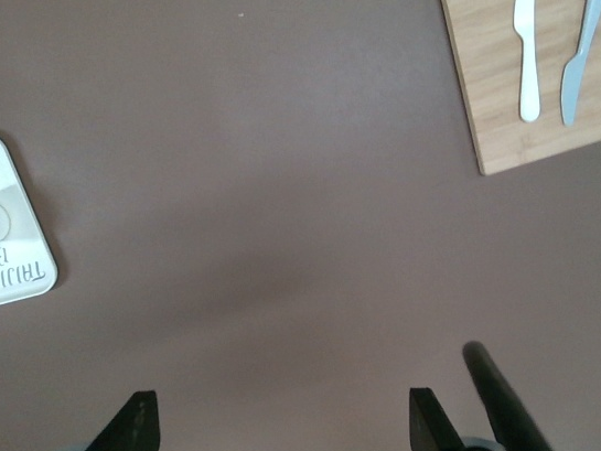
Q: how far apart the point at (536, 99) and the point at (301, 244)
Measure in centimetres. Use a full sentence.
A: In the real scene, the point at (536, 99) and the point at (301, 244) are separated by 33.6 centimetres, point to point.
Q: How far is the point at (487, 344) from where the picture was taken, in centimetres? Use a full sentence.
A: The point at (487, 344) sits 58.6 centimetres from the camera.
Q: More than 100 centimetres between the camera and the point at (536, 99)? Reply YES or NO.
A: NO
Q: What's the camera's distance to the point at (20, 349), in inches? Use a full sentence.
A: The camera is separated from the point at (20, 349) by 23.7 inches.
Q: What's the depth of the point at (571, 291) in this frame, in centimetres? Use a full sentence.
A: The estimated depth of the point at (571, 291) from the camera is 56.7 centimetres.
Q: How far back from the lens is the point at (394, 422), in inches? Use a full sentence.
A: Seen from the camera, the point at (394, 422) lies at a depth of 24.2 inches.
